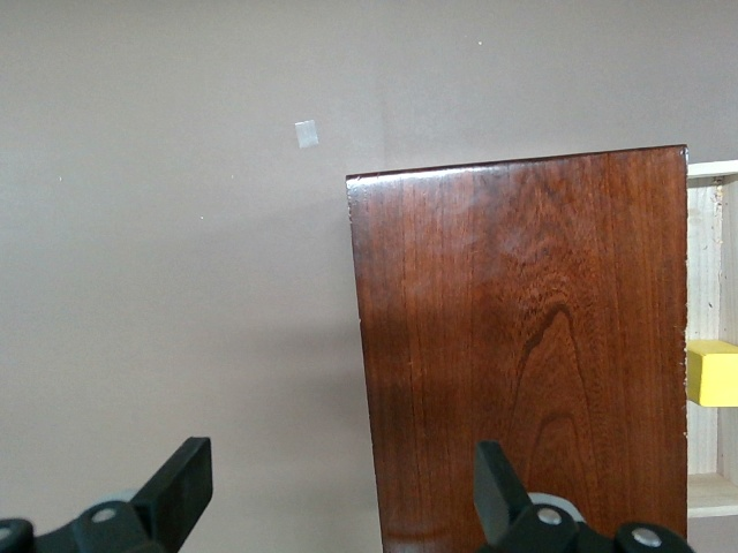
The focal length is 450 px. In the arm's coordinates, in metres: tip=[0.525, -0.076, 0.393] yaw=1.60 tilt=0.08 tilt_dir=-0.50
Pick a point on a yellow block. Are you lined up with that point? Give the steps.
Yellow block: at (710, 357)
Where the gripper would land: (369, 322)
Offset right in the image: about 0.304 m
Offset up in the image: about -0.048 m
Image right, in the arm's axes = (cos(yaw), sin(yaw)) = (cos(1.60), sin(1.60)) = (-0.029, 1.000)
Image up, in the arm's axes = (-sin(yaw), cos(yaw)) = (-1.000, -0.029)
Move = offset right * image right + offset up * image up = 0.304 * (-0.029, 1.000) + (-0.048) * (-1.000, -0.029) = (0.039, 0.305) m
New position = tip + move = (0.525, -0.076) + (0.039, 0.305) = (0.564, 0.229) m
Distance to move = sqrt(0.039^2 + 0.305^2) = 0.307 m
Lined up (within 0.02 m)? 0.307 >= 0.02, so no
